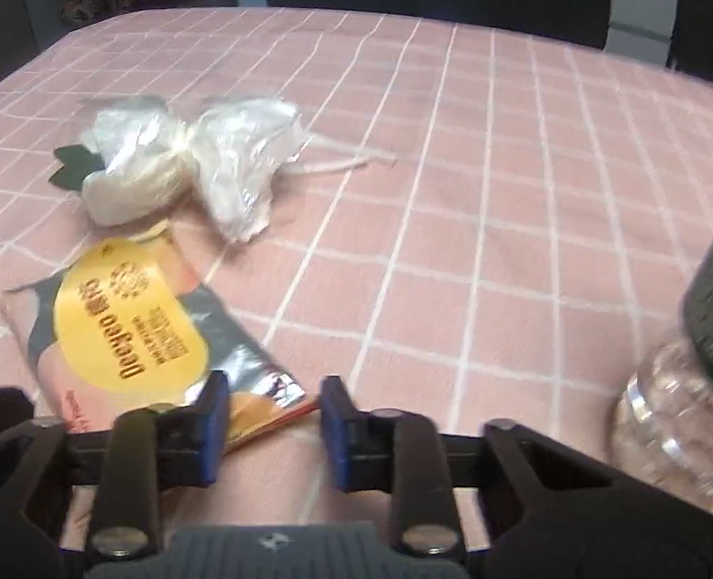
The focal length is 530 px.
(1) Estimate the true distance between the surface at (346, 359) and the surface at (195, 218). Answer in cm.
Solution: The distance is about 11.0 centimetres.
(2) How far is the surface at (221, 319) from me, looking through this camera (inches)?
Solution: 7.0 inches or so.
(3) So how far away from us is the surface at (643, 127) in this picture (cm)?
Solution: Around 34.0 centimetres.
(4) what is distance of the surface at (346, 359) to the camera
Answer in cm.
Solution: Its depth is about 19.4 centimetres.
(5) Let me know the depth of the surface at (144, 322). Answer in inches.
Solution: Looks like 6.6 inches.
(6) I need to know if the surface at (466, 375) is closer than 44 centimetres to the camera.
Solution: Yes
